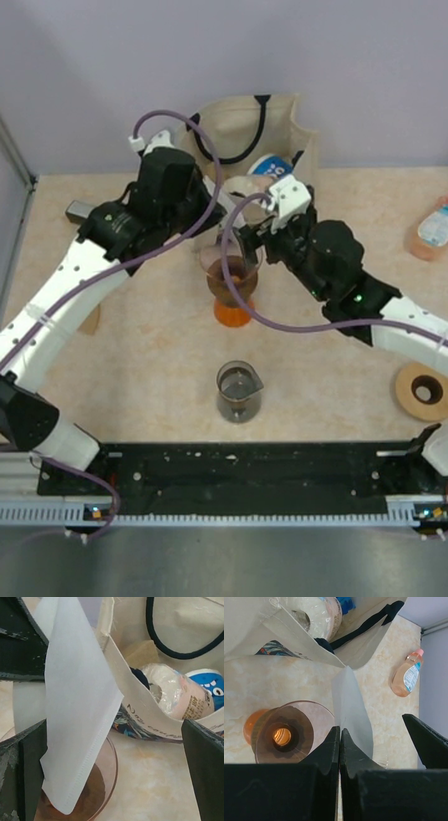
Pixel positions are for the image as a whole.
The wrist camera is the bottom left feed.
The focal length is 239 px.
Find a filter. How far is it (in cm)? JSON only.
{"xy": [72, 720], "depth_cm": 14.6}
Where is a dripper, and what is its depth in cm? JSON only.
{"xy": [101, 786], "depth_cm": 27.7}
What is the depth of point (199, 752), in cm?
11.9
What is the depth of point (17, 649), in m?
0.12
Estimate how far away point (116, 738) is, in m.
0.48
